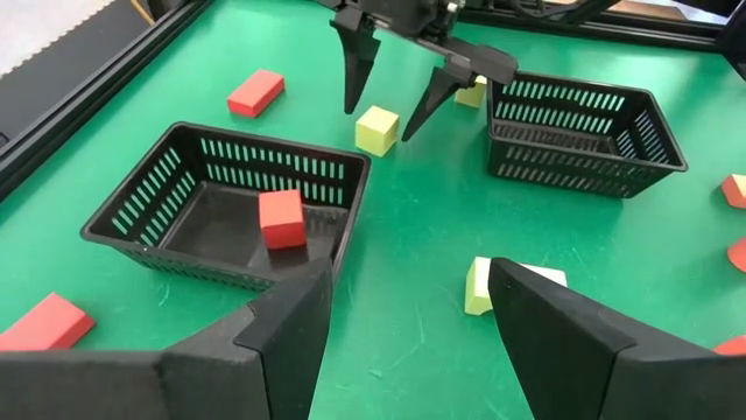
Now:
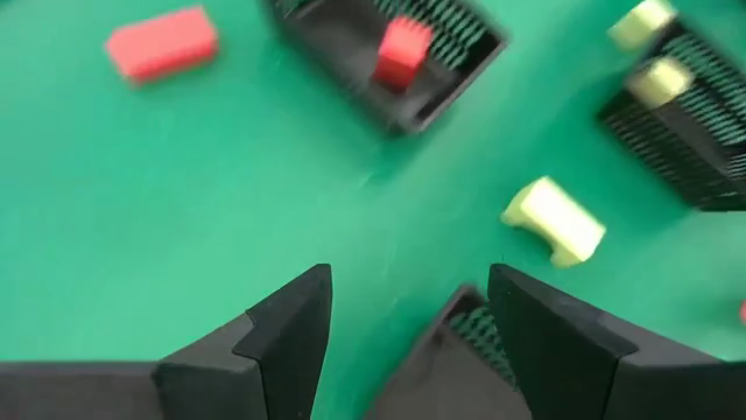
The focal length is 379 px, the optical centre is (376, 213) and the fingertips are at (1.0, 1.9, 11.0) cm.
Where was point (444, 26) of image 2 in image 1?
[311, 174]
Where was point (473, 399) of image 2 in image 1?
out of view
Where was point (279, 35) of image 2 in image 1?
[154, 269]
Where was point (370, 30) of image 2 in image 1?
[246, 212]
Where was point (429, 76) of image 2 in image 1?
[323, 219]
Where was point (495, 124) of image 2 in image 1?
[407, 226]
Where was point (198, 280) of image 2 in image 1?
out of view
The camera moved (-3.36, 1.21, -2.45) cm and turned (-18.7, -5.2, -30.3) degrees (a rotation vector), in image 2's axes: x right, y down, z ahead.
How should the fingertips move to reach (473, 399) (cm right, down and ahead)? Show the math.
Same point in image 1: out of view, so can't triangulate
Depth by eye ≈ 26.1 cm
Right of the camera ≈ 6.8 cm
Down from the camera ≈ 12.9 cm
From the fingertips = (right, down, depth) − fingertips = (6.8, 12.9, 26.1) − (1.0, 1.9, 11.0) = (5.8, 11.0, 15.1) cm
Would the fingertips close on that exact spot? no
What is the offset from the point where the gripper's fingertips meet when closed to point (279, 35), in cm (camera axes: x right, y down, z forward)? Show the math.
Same point in image 1: (154, 269)
Lens distortion: small
Without the rotation = (154, 269) rotated by (18.7, 5.2, 30.3) degrees = (221, 38)
Parallax in x = 221 − 279 = -58 px
Pixels from centre = 221 − 376 = -155 px
Depth = (focal length × move right − pixels from centre × move ahead) ÷ parallax = (379 × (-3.36) − (-155) × (-2.45)) ÷ (-58) = (-1273.44 − 379.75) ÷ (-58) = -1653.19 ÷ (-58) = 28.5 cm
Right of the camera ≈ -7.3 cm
Down from the camera ≈ -13.5 cm
From the fingertips = (right, down, depth) − fingertips = (-7.3, -13.5, 28.5) − (1.0, 1.9, 11.0) = (-8.3, -15.4, 17.5) cm
Would the fingertips close on that exact spot? no
